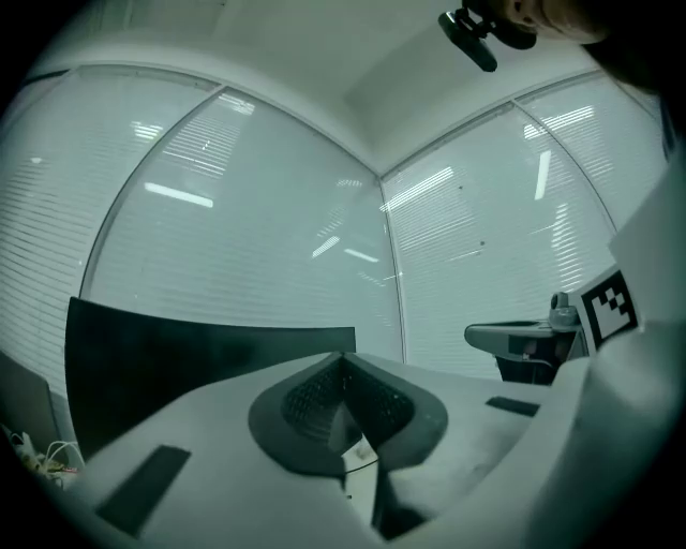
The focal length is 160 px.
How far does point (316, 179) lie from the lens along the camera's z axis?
2.425 ft

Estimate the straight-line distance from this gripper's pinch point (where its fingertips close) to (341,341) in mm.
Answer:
352

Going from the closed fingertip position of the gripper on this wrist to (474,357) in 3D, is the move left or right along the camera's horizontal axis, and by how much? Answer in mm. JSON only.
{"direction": "right", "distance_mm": 597}

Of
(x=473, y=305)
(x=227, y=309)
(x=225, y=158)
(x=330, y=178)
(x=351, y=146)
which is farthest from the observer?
(x=351, y=146)

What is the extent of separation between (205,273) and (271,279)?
0.193m

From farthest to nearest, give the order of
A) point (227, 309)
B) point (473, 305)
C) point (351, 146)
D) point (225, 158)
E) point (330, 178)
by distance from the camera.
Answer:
point (351, 146)
point (330, 178)
point (473, 305)
point (225, 158)
point (227, 309)

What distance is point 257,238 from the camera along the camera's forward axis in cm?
48.0

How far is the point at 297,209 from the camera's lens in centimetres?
61.4

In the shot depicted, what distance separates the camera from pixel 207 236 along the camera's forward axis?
1.231ft

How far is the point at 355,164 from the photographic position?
3.490 ft

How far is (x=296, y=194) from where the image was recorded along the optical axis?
0.630 meters

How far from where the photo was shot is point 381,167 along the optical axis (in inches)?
50.30

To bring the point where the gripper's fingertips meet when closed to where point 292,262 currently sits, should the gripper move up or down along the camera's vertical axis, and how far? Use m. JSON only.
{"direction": "up", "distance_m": 0.098}

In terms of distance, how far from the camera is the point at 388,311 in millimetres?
842

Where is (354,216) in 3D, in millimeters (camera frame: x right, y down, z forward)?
(55, -325, 862)

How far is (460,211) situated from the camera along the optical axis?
75.8 centimetres

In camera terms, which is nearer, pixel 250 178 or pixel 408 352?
pixel 250 178

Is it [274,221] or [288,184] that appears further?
[288,184]

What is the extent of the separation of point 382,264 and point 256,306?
690 millimetres

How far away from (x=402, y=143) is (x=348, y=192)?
0.881 metres

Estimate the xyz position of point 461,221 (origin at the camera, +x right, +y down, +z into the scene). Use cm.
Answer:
(64.0, -29.3, 74.9)

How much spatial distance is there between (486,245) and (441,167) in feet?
2.021

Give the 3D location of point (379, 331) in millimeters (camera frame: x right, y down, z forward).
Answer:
(174, 278, 756)

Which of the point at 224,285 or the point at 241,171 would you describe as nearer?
the point at 224,285

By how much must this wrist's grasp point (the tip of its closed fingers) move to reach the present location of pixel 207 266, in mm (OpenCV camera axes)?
(-378, -76, 252)

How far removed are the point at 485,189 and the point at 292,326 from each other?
1.140 meters

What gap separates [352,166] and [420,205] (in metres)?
0.544
